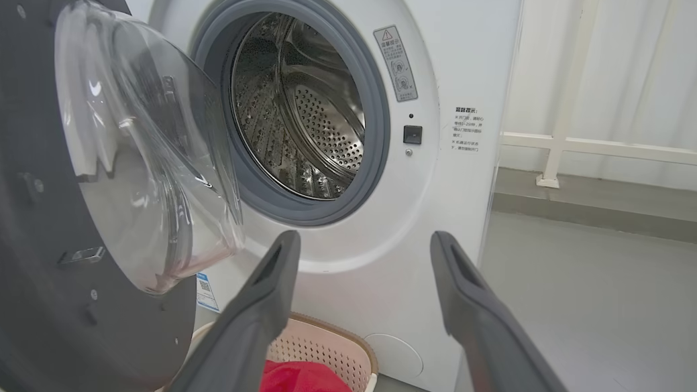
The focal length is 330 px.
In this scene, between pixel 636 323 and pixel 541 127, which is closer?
pixel 636 323

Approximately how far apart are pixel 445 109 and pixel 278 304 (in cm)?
32.1

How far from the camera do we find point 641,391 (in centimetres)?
54.7

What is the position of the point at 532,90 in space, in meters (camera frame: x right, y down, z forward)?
(0.657, -0.378, 1.180)

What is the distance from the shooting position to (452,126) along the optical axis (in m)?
0.357

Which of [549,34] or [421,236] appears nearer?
[421,236]

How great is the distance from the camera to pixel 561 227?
42.07 inches

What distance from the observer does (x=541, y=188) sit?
1.180 m

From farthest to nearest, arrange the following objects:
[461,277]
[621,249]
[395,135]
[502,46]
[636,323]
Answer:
1. [621,249]
2. [636,323]
3. [395,135]
4. [502,46]
5. [461,277]

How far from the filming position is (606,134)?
1138 mm

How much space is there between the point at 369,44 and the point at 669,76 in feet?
3.925

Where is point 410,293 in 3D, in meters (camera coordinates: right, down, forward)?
(0.089, 0.144, 0.473)

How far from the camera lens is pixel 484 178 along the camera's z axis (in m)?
0.365

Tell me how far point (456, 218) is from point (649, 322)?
0.676 meters

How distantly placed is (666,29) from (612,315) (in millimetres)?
871

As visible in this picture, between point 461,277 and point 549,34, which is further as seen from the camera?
point 549,34

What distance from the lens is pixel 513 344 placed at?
65 millimetres

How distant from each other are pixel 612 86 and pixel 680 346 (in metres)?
0.840

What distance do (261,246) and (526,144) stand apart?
1.053 m

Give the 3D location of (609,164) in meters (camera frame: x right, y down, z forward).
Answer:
(0.974, -0.119, 1.200)

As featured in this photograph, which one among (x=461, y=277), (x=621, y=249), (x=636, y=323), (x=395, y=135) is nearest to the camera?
(x=461, y=277)

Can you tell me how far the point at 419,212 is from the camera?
0.417 metres

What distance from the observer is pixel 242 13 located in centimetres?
43.3
